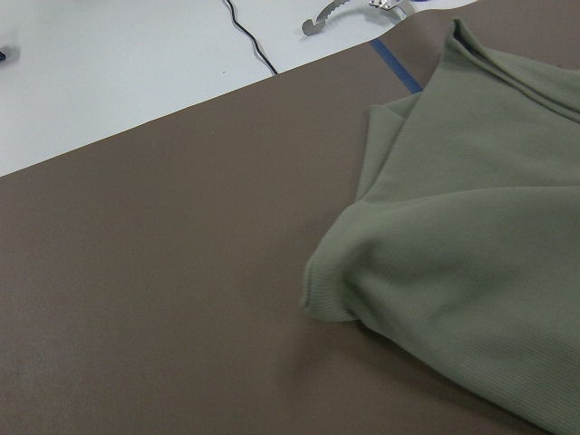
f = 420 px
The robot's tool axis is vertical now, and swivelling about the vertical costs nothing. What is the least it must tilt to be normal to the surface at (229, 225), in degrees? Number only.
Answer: 0
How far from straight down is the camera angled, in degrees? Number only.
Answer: 33
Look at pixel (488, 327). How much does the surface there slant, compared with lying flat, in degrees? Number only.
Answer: 1
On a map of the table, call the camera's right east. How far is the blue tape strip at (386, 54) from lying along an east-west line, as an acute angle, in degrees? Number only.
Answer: 68
